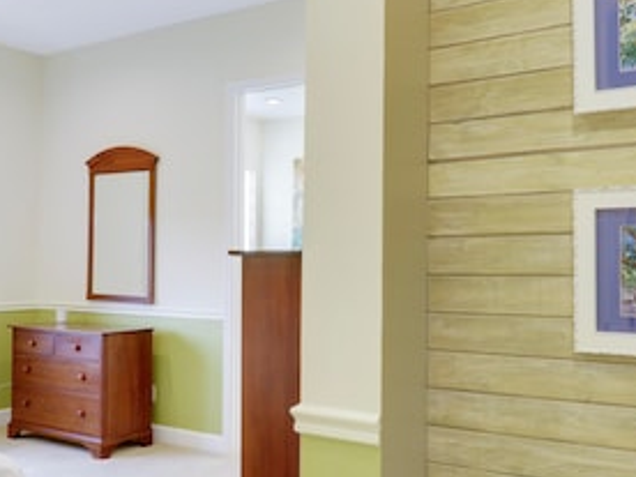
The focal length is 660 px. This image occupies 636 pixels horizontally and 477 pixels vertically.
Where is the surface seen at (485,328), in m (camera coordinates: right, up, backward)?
(0.40, -0.22, -1.56)

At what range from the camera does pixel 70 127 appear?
5355 mm

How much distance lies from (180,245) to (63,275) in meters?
1.24

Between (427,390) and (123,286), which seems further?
(123,286)

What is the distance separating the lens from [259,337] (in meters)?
2.01

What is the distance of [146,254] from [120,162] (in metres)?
0.73

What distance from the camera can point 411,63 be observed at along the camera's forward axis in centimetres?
159

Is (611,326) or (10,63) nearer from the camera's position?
(611,326)

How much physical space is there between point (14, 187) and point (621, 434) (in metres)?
5.03

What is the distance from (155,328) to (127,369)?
393 mm

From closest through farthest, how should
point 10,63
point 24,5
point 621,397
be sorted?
point 621,397 → point 24,5 → point 10,63

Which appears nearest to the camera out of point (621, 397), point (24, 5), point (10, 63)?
point (621, 397)

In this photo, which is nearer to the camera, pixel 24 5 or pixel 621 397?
pixel 621 397

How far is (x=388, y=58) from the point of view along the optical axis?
149 cm

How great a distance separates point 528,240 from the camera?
151 cm

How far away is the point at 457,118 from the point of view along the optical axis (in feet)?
5.35

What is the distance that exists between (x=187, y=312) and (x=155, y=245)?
0.56 m

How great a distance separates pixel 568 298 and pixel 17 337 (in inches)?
173

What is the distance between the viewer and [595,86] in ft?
4.76

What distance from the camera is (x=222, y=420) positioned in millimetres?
4432

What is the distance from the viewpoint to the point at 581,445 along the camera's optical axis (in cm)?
143

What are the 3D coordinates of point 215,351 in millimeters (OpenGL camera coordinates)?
(-695, -778, -4499)

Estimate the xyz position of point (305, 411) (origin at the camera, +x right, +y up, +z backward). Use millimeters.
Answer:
(-28, -410, -1541)
